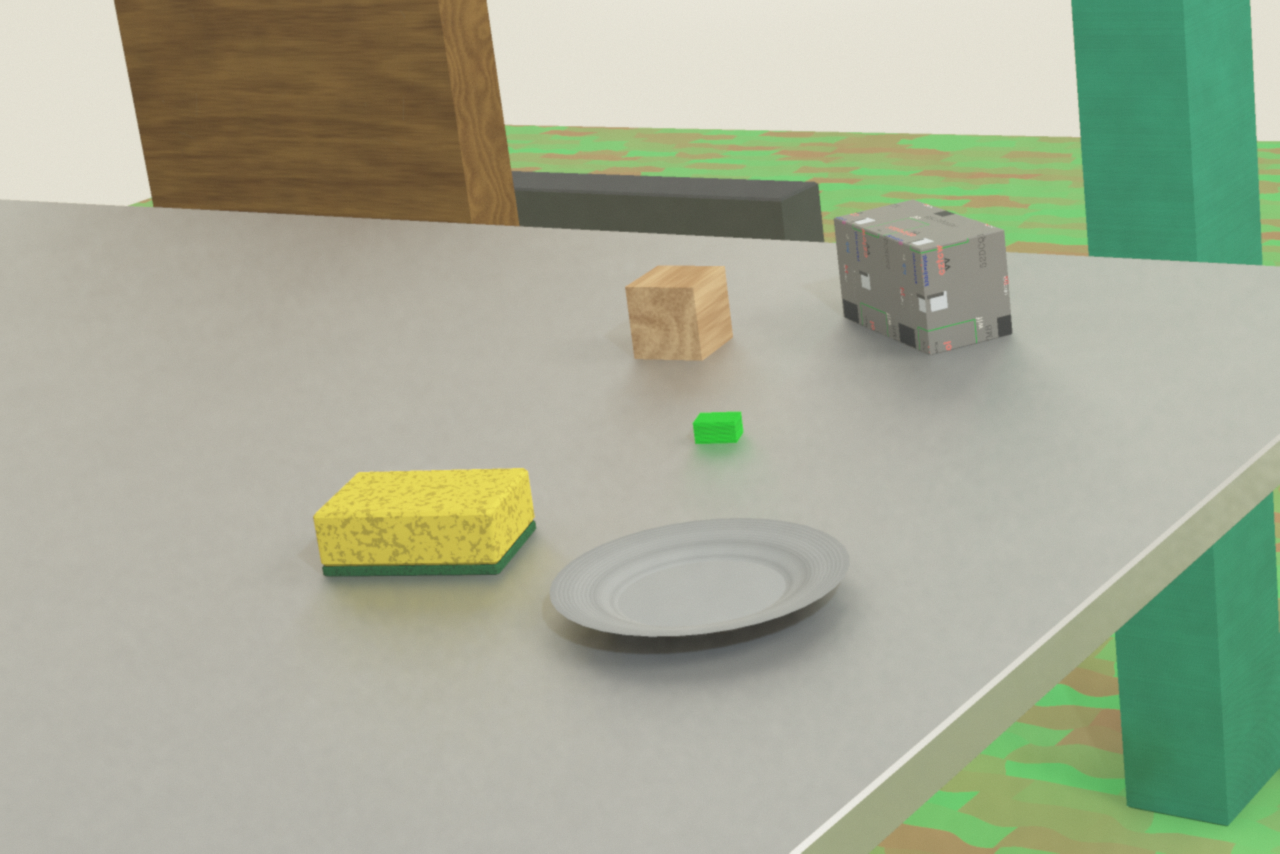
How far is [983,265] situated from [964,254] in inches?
0.67

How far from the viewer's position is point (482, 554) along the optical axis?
1342 millimetres

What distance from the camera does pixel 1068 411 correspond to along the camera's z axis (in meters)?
1.48

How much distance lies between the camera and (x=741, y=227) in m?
3.76

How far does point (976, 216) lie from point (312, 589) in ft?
14.77

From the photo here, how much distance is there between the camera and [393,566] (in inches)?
53.56

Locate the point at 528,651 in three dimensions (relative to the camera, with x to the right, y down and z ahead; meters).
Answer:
(-0.056, 0.113, 1.239)

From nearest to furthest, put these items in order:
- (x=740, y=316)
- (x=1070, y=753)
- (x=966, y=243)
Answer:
(x=966, y=243) → (x=740, y=316) → (x=1070, y=753)

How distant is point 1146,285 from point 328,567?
653 mm

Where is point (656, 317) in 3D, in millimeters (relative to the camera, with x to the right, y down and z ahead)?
(11, -75, 1680)

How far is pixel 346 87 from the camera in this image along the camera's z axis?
268.8 centimetres

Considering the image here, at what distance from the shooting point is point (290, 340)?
185.8cm

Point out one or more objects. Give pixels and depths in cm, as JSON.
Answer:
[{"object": "cube", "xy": [679, 312], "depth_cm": 167.0}, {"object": "block", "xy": [718, 427], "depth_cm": 150.3}]

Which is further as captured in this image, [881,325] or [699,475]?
[881,325]

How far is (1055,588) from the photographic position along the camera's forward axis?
1231 millimetres

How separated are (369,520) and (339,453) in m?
0.23

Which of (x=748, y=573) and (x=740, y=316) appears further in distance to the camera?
(x=740, y=316)

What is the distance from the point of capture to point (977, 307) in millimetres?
1627
